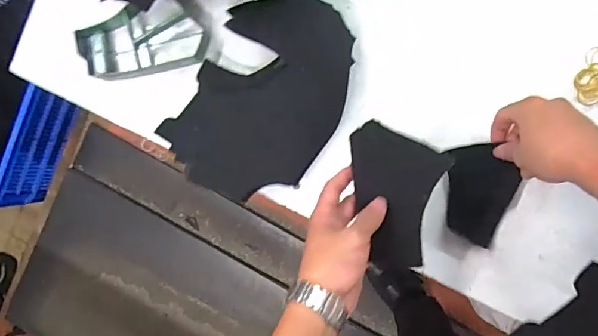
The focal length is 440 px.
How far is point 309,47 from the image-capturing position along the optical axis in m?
0.538

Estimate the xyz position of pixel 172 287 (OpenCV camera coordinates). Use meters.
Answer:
(-0.364, 0.344, 1.240)

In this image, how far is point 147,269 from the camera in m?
1.248

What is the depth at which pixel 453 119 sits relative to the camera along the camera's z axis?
0.550 m

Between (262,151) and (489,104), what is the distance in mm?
285

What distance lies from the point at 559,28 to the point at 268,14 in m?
0.348

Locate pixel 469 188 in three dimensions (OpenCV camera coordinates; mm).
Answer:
(204, 25, 530)

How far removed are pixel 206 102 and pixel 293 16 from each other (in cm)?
15.1

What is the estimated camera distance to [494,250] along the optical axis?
0.543 metres

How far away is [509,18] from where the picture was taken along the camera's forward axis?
1.827 ft

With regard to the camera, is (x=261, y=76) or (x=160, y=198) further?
(x=160, y=198)

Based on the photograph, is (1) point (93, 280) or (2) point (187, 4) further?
(1) point (93, 280)

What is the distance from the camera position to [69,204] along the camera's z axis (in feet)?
4.095

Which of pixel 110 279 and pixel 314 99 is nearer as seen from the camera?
pixel 314 99

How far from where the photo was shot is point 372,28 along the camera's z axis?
1.860ft

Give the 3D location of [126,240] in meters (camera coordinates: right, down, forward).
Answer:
(-0.497, 0.210, 1.253)

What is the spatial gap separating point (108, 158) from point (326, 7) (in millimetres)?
920

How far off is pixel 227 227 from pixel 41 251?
0.554m

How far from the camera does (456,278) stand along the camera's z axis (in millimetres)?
550

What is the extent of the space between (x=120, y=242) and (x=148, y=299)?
186 millimetres

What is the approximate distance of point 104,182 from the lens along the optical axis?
48.83 inches
